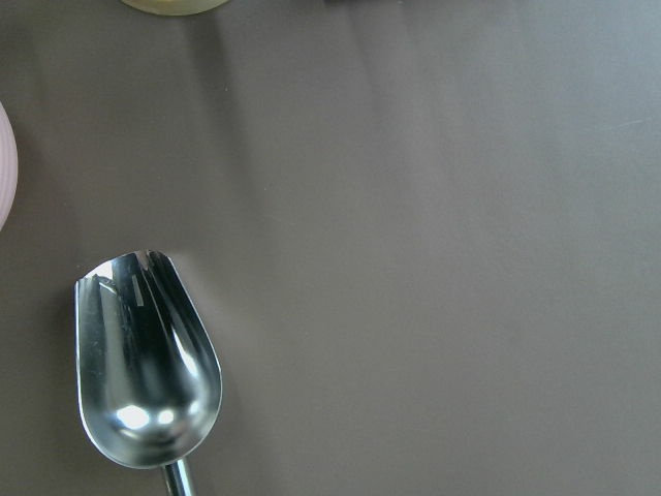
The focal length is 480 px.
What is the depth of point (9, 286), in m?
0.35
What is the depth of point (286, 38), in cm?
36.3
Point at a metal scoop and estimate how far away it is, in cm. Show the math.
Position in the image: (150, 382)
Edge pixels: (146, 251), (150, 467)
Size in pixels = sqrt((150 - 146)^2 + (467 - 251)^2) = 216 px
True size: about 14.8 cm
Depth = focal length * true size / size in pixels = 480 * 14.8 / 216 = 32.9 cm
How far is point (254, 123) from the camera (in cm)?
36.2
